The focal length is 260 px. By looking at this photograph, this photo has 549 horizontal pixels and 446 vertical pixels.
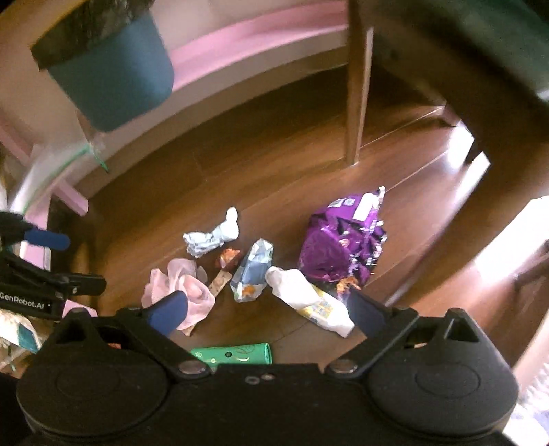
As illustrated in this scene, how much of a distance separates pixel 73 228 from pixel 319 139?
33.88 inches

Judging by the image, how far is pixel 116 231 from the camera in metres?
0.640

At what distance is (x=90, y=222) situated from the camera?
69.1cm

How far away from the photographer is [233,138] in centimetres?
70.0

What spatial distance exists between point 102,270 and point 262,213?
471mm

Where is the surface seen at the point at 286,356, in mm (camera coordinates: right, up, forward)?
(28, -217, 409)

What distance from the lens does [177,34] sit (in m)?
0.498

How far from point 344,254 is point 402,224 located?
6.94 inches

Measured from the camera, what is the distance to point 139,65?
332mm

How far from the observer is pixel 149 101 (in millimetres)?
406

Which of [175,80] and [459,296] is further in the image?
[175,80]

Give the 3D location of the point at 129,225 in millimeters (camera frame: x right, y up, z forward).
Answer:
(-397, 20, 639)

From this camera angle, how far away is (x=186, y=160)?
2.310ft

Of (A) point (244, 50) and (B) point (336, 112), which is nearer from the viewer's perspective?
(A) point (244, 50)

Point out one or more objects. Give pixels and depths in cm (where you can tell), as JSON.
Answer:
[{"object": "purple foil bag", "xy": [341, 240], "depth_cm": 42.4}, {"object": "blue-grey packet", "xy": [253, 271], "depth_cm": 46.1}, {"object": "green tube", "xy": [233, 353], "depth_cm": 38.3}, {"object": "crumpled pale-blue tissue", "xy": [211, 237], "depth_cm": 50.8}, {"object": "pink net", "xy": [178, 285]}, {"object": "black liner", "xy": [94, 27]}]

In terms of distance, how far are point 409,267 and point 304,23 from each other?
687 millimetres

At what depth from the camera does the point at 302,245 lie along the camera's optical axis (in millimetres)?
502

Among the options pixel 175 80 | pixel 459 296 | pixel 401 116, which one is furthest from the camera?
pixel 401 116
